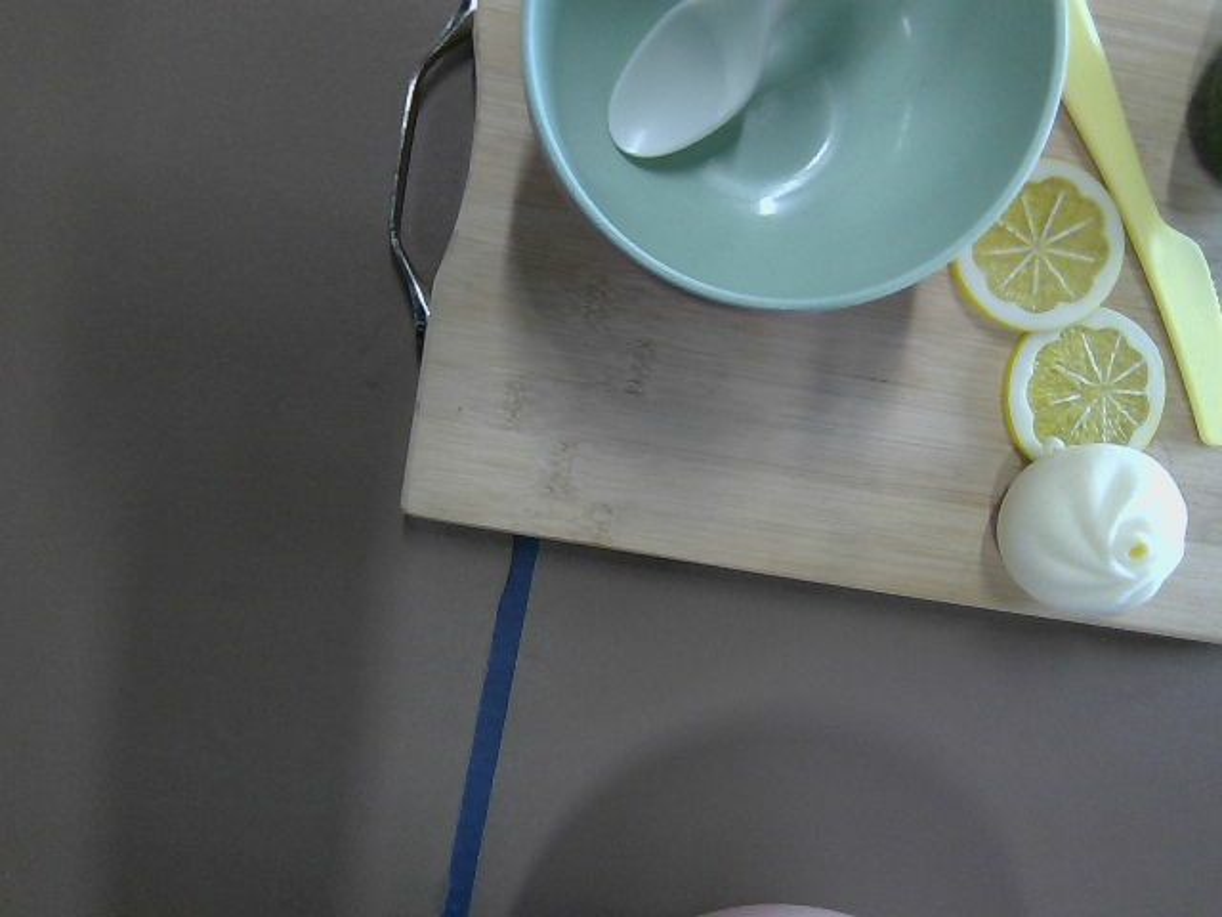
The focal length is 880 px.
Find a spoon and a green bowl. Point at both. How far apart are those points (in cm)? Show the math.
Spoon: pixel (694, 71), depth ≈ 25.6 cm
Green bowl: pixel (892, 128), depth ≈ 26.1 cm
Difference in the image plane ≈ 6.1 cm
Depth difference = 26.1 − 25.6 = 0.5 cm
Distance = √(difference in the image plane² + depth difference²) = √(6.1² + 0.5²) = 6.1 cm
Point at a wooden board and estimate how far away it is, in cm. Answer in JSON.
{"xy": [608, 409], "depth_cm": 29.8}
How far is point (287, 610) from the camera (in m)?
0.307
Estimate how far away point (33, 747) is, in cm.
30.6
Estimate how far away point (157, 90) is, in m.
0.287
